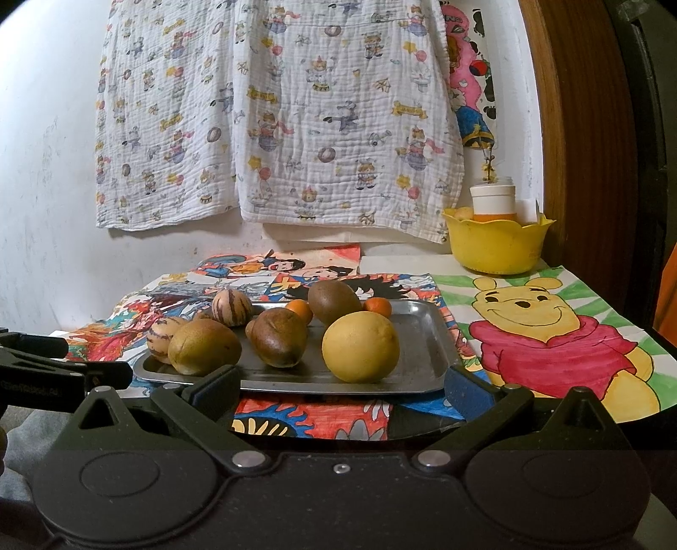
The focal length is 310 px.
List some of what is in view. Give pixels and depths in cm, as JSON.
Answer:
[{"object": "yellow bowl", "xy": [497, 246], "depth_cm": 45.5}]

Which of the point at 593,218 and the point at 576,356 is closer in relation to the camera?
the point at 576,356

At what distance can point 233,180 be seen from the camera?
659 mm

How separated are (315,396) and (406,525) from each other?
21.4 centimetres

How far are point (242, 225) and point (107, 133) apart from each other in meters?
0.541

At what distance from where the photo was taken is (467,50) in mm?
496

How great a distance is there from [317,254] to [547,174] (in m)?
0.516

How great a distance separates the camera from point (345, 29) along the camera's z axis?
19.73 inches

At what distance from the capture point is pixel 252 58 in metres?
0.520

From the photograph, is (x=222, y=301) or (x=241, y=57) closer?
(x=222, y=301)

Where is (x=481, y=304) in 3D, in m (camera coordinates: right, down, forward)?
(0.187, 0.017, 0.398)

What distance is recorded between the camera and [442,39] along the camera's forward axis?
0.480 meters

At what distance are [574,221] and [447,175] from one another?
0.882 feet

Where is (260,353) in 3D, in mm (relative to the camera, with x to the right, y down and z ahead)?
(-71, 53, 263)

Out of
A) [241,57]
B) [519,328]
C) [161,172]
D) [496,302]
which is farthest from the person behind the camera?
[161,172]

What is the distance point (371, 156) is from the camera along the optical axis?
1.955ft

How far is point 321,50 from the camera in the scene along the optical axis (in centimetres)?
52.7

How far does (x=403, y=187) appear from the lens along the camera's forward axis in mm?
602
